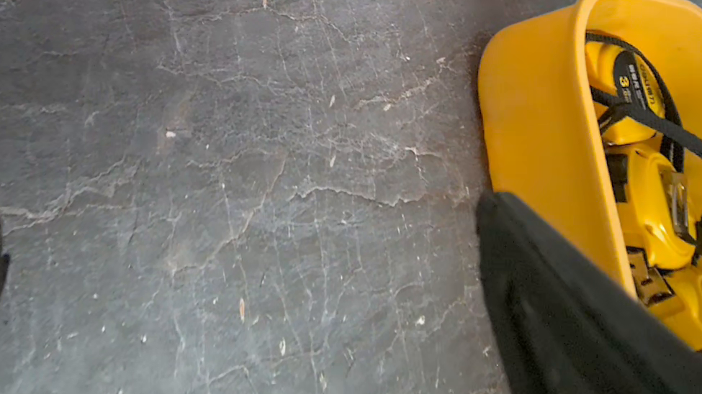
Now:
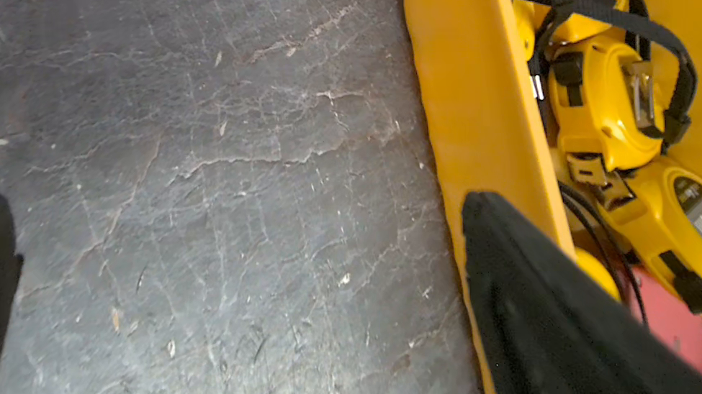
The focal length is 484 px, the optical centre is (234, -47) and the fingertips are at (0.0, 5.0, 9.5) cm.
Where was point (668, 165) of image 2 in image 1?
[700, 273]
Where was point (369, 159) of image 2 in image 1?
[443, 216]
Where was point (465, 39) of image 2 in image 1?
[543, 117]
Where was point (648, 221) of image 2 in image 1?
[686, 318]
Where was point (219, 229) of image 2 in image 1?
[325, 249]
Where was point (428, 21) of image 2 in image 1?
[503, 101]
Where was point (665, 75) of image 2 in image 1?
[697, 189]
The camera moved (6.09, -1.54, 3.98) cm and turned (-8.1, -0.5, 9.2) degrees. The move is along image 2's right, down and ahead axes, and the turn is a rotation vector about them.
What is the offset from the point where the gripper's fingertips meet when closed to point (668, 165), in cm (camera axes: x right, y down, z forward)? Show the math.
In image 1: (700, 273)
Lens distortion: small, but non-square pixels can throw off triangulation
Depth ≈ 23.4 cm
Right of the camera ≈ 21.1 cm
Down from the camera ≈ 9.6 cm
Offset = (right, down, depth) - fingertips = (21.1, 9.6, 23.4) - (0.0, 5.0, 9.5) = (21.1, 4.6, 13.9) cm
Between the fingers? no
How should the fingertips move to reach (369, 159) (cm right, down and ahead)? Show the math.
In image 1: (443, 216)
Lens distortion: small
Corrected for the turn = (443, 216) rotated by (8.1, 0.5, -9.2) degrees = (468, 100)
Parallax in x = 468 - 369 = 99 px
Pixels from centre = 468 - 234 = 234 px
Depth = (focal length · move right - pixels from centre · move ahead) / parallax = (484 · 6.09 - 234 · 3.98) / 99 = (2947.56 - 931.32) / 99 = 2016.24 / 99 = 20.4 cm
Right of the camera ≈ 5.7 cm
Down from the camera ≈ 8.2 cm
Offset = (right, down, depth) - fingertips = (5.7, 8.2, 20.4) - (0.0, 5.0, 9.5) = (5.7, 3.2, 10.9) cm
Between the fingers? no
